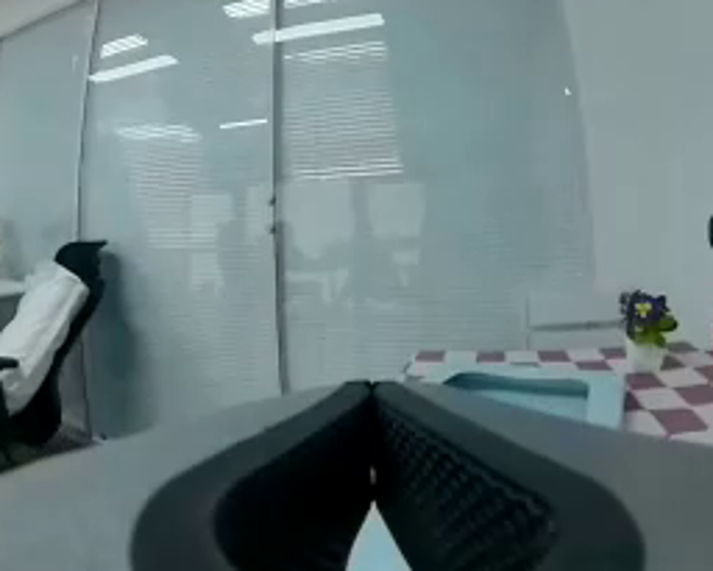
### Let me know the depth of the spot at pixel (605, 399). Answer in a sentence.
Seen from the camera, the spot at pixel (605, 399) lies at a depth of 52.8 cm.

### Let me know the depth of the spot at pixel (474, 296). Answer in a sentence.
Seen from the camera, the spot at pixel (474, 296) lies at a depth of 134.2 cm.

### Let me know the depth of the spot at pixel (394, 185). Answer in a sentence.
Seen from the camera, the spot at pixel (394, 185) lies at a depth of 137.5 cm.

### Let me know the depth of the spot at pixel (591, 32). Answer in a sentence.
Seen from the camera, the spot at pixel (591, 32) lies at a depth of 108.3 cm.

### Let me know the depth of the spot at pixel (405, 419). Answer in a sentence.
Seen from the camera, the spot at pixel (405, 419) lies at a depth of 10.3 cm.

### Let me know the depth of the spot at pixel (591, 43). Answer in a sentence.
Seen from the camera, the spot at pixel (591, 43) lies at a depth of 109.0 cm.

